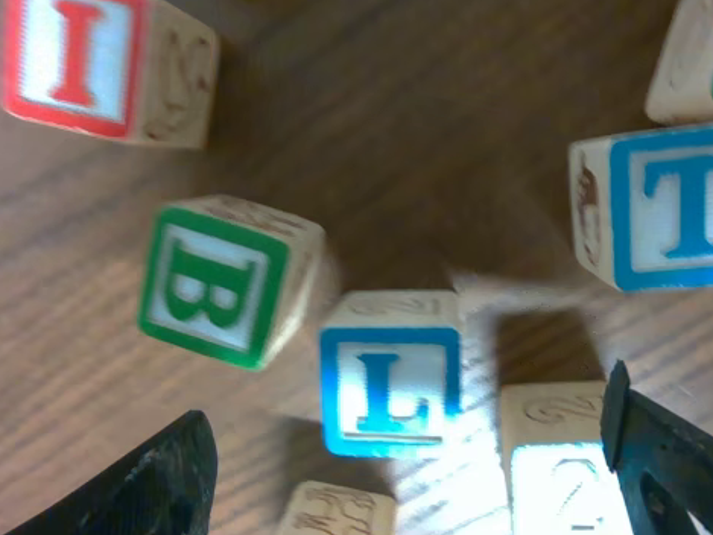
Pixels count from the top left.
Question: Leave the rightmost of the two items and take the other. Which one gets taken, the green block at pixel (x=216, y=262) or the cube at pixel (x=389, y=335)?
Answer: The green block.

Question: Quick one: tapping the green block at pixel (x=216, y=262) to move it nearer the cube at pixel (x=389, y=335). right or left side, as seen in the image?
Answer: Left.

